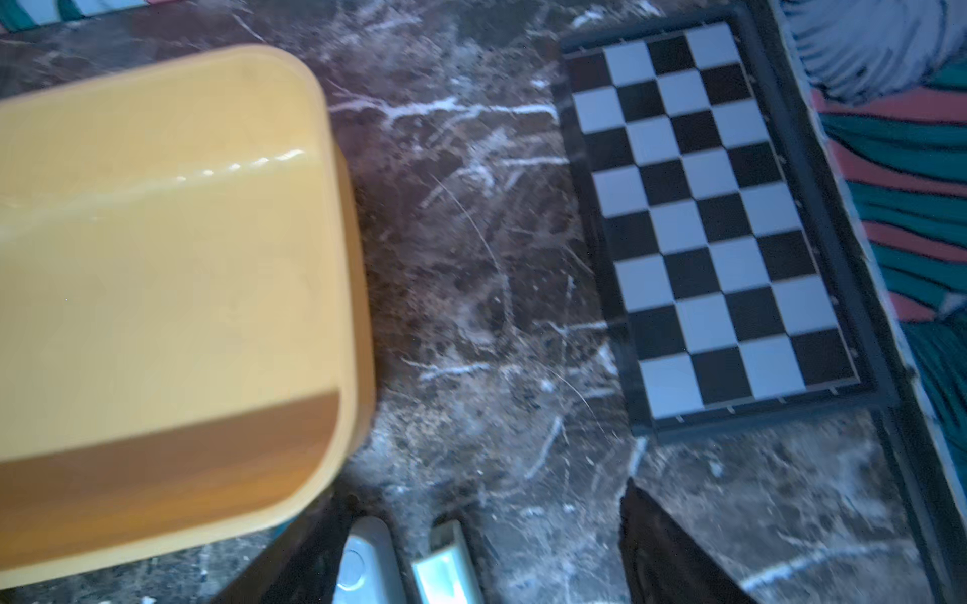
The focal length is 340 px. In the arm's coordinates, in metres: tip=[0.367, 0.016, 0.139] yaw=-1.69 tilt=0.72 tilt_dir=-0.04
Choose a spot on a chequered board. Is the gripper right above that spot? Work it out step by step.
Chequered board: at (733, 313)
Going straight down, the gripper lands at: (493, 446)
Gap right in the picture ≈ 0.136 m
Gap up in the picture ≈ 0.073 m
Picture right, in the arm's axes = (cos(yaw), sin(yaw)) = (cos(-1.69), sin(-1.69)) = (-0.119, -0.993)
Picture up, in the arm's axes = (-sin(yaw), cos(yaw)) = (0.993, -0.119)
Move = gap right · picture right + gap up · picture up = 0.136 · (-0.119, -0.993) + 0.073 · (0.993, -0.119) = (0.056, -0.144) m
New position = tip + move = (0.367, 0.016) + (0.056, -0.144) = (0.423, -0.128) m
Length of the move = √(0.056² + (-0.144)²) = 0.155 m
Lined up (within 0.02 m)? 0.155 ≥ 0.02, so no
